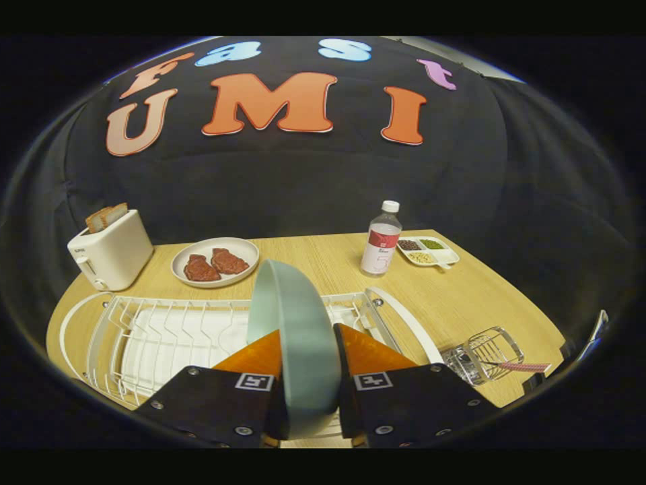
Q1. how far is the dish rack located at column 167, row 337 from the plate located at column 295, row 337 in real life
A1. 303 mm

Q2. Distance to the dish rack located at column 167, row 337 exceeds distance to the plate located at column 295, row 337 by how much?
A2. 161 mm

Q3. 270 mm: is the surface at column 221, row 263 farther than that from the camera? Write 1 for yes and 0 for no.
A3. 1

